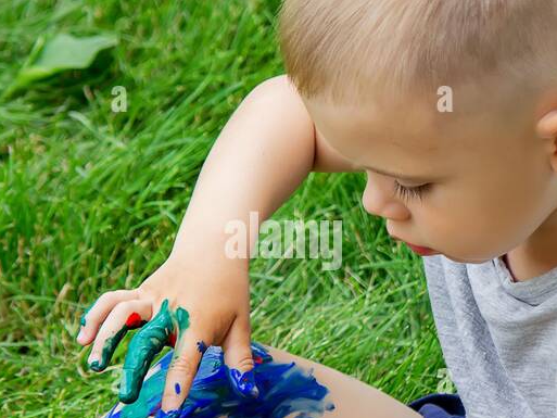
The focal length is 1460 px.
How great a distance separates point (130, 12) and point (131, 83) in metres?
0.17

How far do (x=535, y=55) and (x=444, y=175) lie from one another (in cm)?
15

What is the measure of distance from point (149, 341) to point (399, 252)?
0.74 meters

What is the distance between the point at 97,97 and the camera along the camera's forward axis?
8.76 feet

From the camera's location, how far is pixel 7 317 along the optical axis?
2.31m

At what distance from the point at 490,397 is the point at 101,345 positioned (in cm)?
46

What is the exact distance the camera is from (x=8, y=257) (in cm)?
236

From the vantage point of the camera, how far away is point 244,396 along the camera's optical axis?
1.82 meters

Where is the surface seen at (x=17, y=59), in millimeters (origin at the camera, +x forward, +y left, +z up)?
(2772, 491, 282)

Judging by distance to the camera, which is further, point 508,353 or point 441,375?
point 441,375

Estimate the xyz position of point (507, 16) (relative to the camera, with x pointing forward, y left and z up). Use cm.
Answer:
(138, -21, 18)

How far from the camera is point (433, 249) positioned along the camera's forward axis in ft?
4.94

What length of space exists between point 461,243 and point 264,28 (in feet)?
4.21

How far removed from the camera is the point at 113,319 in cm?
167

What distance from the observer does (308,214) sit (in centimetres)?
242

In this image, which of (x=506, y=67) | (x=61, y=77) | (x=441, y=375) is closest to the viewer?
(x=506, y=67)

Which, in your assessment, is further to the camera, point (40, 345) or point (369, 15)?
point (40, 345)

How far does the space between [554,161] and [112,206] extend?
1111mm

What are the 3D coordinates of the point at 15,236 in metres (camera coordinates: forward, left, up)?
(2.38, 0.43, -0.04)

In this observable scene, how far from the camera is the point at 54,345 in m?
2.24

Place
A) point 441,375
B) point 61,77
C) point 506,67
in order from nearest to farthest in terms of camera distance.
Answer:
point 506,67, point 441,375, point 61,77

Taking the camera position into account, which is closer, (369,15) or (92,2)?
(369,15)

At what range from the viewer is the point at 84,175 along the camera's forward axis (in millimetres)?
2479
